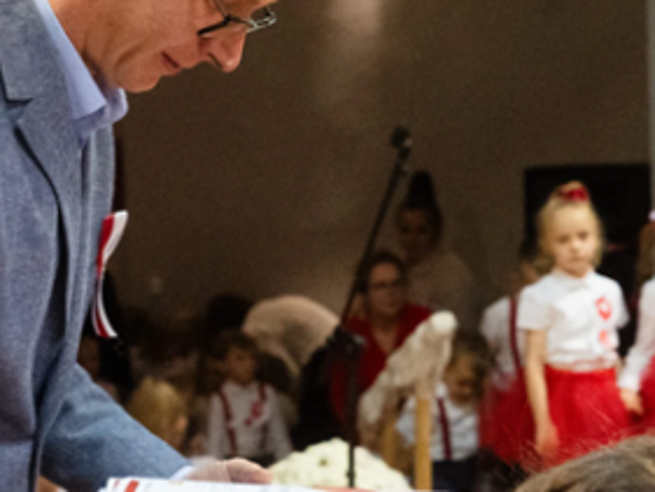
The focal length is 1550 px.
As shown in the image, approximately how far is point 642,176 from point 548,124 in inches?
13.5

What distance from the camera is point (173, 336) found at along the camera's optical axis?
479 centimetres

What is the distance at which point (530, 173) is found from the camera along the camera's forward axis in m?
4.72

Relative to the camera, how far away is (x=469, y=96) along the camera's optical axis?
15.9 ft

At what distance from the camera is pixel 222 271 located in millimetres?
5022

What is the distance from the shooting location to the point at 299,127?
498 cm

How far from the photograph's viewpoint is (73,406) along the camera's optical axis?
1.40 metres

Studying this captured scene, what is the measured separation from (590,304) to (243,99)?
4.82 feet

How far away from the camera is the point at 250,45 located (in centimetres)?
506

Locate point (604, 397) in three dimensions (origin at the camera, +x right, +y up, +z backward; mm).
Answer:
(709, -387, -4026)

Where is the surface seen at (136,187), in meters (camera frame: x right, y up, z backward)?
(-0.63, 0.19, -5.04)

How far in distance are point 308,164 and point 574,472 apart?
3818 mm

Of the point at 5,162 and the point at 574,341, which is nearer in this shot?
the point at 5,162

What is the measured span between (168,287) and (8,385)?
12.6 feet

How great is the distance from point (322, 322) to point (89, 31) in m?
3.53

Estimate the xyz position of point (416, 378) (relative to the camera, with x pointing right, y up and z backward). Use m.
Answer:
(0.23, -0.35, -4.12)

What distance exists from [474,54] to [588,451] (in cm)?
363

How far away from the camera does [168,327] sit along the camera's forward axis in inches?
191

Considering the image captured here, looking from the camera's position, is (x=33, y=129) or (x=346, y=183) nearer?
(x=33, y=129)

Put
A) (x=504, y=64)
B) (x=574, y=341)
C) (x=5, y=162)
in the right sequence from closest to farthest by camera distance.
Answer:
(x=5, y=162) < (x=574, y=341) < (x=504, y=64)

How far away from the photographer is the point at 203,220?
16.5ft

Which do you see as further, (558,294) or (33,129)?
(558,294)

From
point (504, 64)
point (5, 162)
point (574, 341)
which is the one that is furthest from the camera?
point (504, 64)
